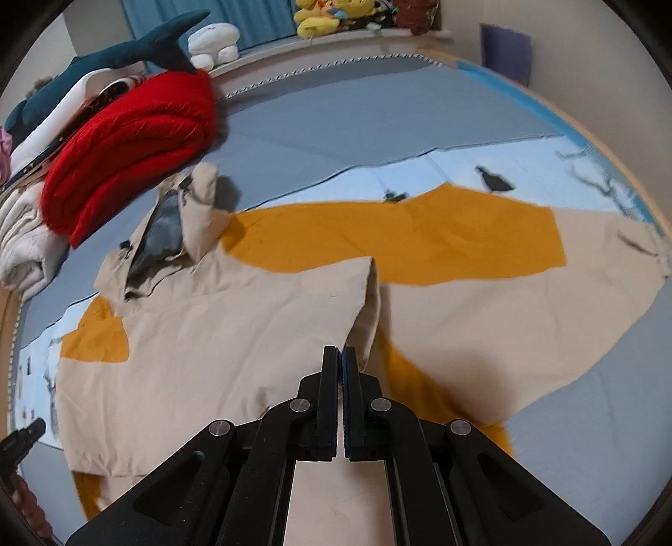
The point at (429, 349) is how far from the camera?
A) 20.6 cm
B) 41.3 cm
A

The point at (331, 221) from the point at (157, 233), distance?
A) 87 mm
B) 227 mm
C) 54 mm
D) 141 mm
B

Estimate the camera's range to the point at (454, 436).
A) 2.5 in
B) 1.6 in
A

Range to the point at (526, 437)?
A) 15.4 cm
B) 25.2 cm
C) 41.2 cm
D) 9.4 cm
A

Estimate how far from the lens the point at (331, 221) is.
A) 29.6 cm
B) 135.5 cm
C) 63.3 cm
A

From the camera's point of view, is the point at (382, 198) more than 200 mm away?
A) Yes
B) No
A

